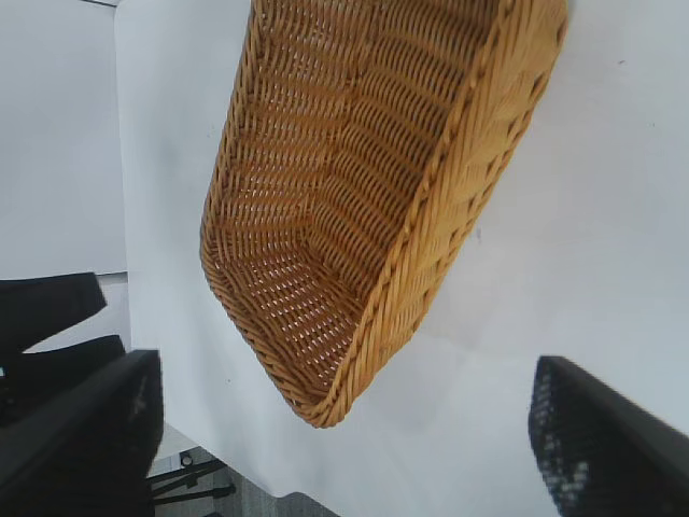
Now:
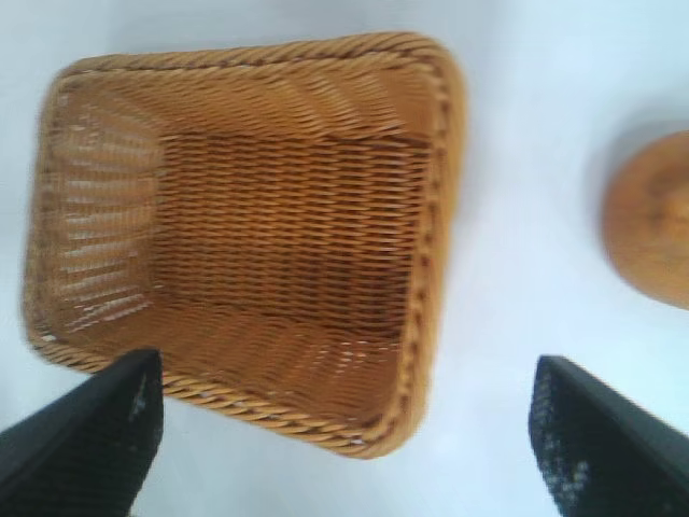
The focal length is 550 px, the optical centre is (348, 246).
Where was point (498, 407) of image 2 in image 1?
out of view
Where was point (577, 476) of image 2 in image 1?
on the gripper
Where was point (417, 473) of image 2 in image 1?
out of view
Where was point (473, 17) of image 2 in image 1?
out of view
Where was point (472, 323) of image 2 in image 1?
out of view
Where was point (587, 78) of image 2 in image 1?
out of view
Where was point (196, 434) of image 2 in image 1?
[406, 453]
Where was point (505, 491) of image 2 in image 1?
out of view
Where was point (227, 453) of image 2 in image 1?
[441, 477]
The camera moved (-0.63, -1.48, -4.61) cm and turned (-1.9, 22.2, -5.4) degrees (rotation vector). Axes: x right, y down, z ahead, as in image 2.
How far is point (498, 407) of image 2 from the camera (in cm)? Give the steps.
In image 1: out of view, so can't triangulate
Estimated depth: about 31.5 cm
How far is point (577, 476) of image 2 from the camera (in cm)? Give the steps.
In image 1: it moves with the camera, so can't triangulate
Estimated depth: about 10.2 cm
